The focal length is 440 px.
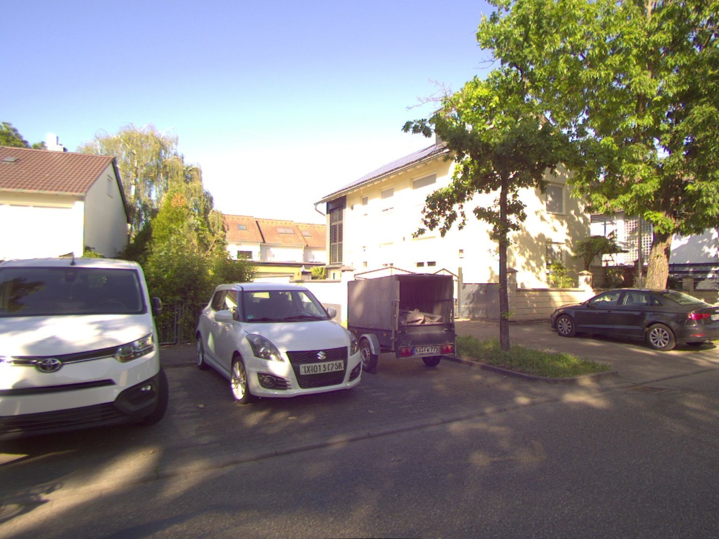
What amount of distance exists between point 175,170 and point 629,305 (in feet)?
94.3

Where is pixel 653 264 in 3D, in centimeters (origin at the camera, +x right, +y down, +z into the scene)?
(927, -16, 1362)

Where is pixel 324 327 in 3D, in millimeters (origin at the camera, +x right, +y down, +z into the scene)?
(-480, 766, 6093)

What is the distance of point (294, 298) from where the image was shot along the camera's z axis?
306 inches

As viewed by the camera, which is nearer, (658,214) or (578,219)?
(658,214)

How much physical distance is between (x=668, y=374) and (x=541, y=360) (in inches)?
84.1

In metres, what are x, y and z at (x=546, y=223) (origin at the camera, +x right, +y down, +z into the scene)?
(8.72, -2.08, 20.26)

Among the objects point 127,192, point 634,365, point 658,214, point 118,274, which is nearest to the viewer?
point 118,274

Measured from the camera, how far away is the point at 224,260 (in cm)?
1480

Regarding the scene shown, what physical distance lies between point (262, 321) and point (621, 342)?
29.0 ft

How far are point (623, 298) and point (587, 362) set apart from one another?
477cm

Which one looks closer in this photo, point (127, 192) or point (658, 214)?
point (658, 214)

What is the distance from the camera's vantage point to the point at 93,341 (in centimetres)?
412

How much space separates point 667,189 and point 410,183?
1009 centimetres

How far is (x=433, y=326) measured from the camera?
7.42 meters

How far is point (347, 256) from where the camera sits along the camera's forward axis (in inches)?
1007

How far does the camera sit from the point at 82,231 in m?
21.7

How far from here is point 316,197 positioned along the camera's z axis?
1083 inches

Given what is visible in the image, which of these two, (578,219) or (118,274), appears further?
(578,219)

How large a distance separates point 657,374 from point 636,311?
3921mm

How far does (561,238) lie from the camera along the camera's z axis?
20.8 m

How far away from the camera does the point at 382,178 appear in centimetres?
2211

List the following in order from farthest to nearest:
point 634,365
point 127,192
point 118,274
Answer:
1. point 127,192
2. point 634,365
3. point 118,274
